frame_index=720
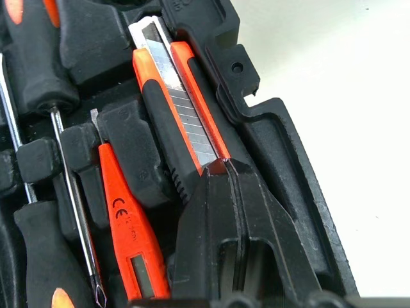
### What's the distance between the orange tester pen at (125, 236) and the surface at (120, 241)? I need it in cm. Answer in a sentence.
I get 0.3 cm.

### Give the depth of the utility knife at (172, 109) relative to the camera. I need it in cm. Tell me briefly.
Estimated at 10.6 cm.

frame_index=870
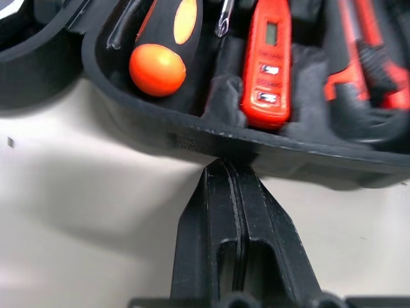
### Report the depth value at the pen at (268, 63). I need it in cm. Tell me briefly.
About 10.0 cm.

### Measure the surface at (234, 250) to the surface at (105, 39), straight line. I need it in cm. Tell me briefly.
Estimated: 8.0 cm.

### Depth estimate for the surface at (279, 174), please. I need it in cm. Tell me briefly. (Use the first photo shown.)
About 9.6 cm from the camera.

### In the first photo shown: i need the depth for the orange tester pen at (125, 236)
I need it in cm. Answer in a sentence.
That's 9.6 cm.

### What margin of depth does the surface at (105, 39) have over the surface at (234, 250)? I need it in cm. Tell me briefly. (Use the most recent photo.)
Roughly 3.0 cm farther from the camera.

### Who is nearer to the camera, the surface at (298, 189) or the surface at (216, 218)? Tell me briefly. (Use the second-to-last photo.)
The surface at (216, 218), I think.

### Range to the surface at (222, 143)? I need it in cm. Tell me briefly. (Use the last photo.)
Around 7.6 cm.

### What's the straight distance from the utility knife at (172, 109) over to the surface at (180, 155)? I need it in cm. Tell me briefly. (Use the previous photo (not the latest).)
Estimated: 2.0 cm.

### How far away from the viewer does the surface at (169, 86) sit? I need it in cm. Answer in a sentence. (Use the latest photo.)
I'd estimate 9.4 cm.

